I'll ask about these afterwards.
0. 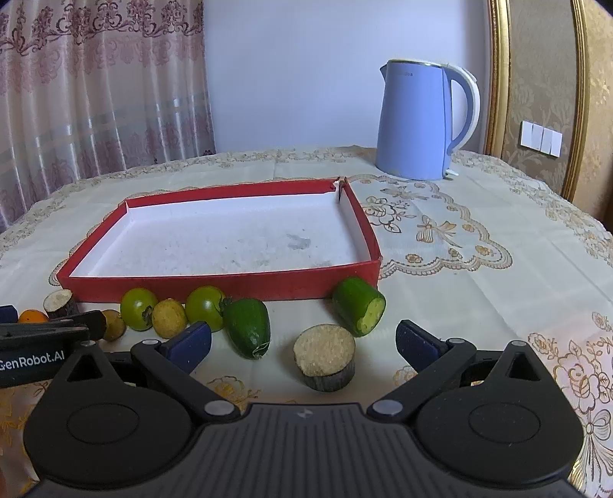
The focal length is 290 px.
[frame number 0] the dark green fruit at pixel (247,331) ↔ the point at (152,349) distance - 10.1 cm
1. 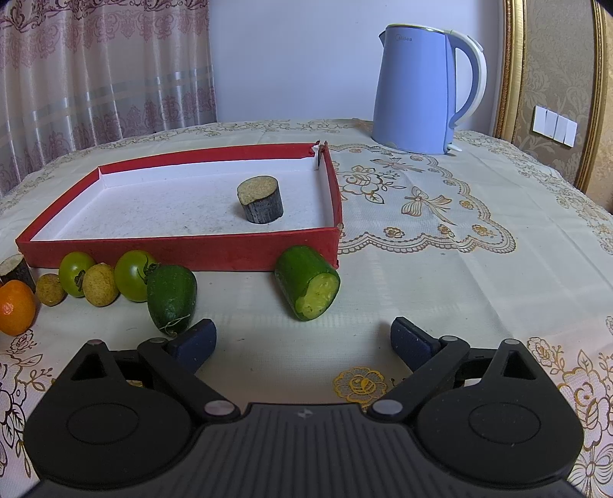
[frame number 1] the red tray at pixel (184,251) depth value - 17.9 cm
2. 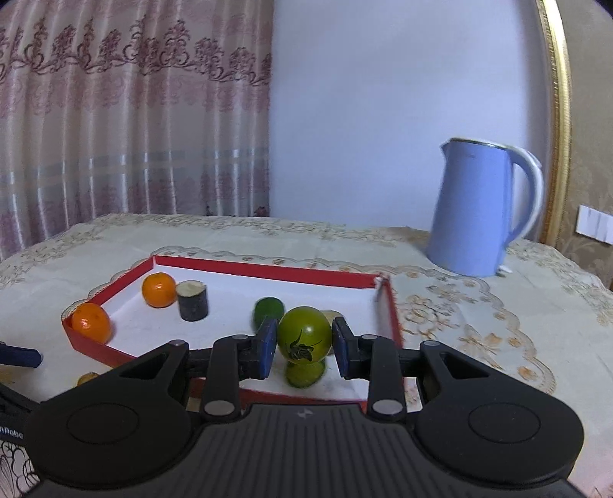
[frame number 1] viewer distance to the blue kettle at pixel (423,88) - 37.6 cm
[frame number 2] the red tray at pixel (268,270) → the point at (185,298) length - 11.3 cm
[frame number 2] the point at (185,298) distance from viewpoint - 27.3 cm
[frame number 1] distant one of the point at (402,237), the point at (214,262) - the point at (402,237)
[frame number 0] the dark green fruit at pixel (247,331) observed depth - 17.9 cm
